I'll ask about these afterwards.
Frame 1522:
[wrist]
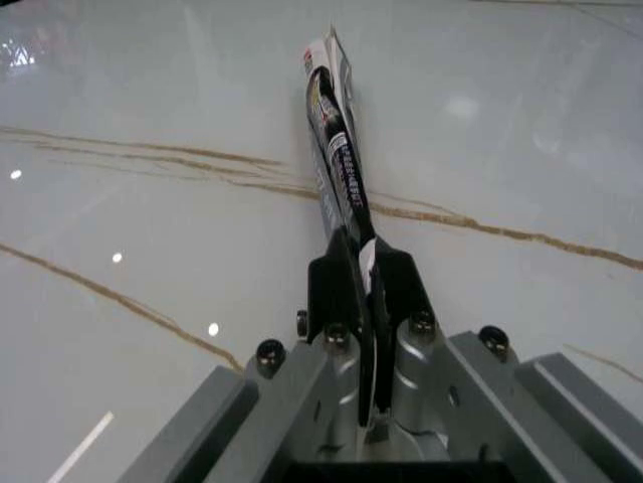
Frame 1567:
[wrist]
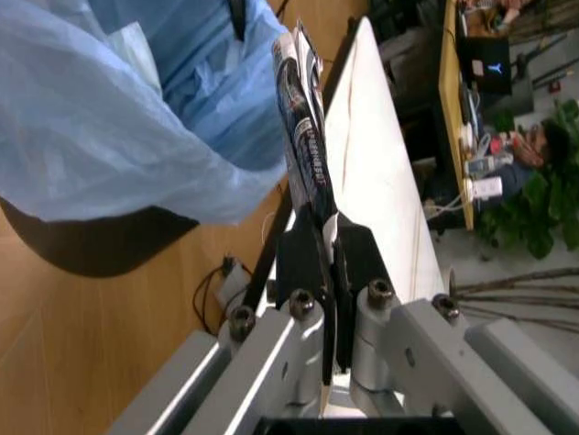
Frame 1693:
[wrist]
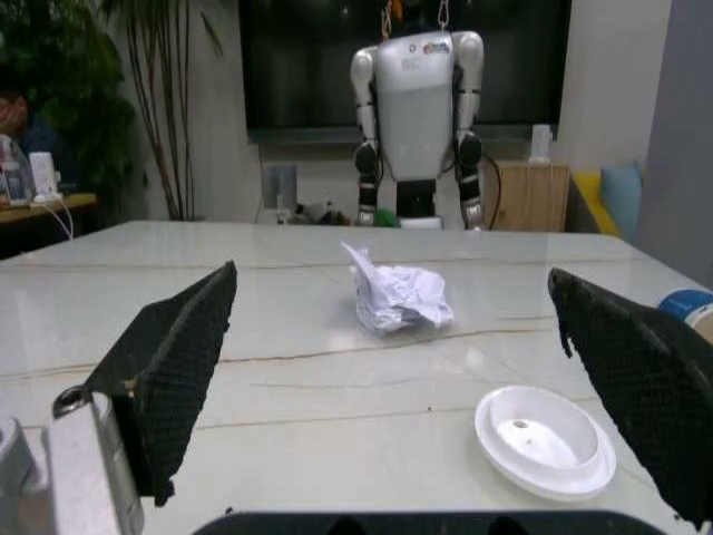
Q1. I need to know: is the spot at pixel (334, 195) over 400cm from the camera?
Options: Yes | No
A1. No

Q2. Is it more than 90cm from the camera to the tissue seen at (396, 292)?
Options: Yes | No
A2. No

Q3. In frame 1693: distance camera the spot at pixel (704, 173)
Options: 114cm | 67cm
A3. 114cm

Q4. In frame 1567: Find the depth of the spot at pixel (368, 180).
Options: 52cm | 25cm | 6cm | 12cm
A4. 52cm

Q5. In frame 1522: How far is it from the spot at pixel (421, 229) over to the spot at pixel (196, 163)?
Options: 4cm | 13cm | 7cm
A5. 13cm

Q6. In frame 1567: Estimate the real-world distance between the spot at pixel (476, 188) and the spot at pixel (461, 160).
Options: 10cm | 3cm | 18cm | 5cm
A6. 18cm

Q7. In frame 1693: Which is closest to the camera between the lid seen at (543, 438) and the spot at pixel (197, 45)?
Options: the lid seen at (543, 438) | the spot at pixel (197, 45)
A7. the lid seen at (543, 438)

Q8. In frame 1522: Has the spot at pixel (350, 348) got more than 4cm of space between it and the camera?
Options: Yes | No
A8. Yes

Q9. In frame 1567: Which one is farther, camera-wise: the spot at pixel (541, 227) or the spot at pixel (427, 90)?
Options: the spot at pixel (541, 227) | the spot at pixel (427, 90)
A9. the spot at pixel (541, 227)

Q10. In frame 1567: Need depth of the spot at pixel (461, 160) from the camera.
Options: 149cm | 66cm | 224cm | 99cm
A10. 149cm

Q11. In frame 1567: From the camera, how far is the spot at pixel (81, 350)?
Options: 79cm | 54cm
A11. 79cm

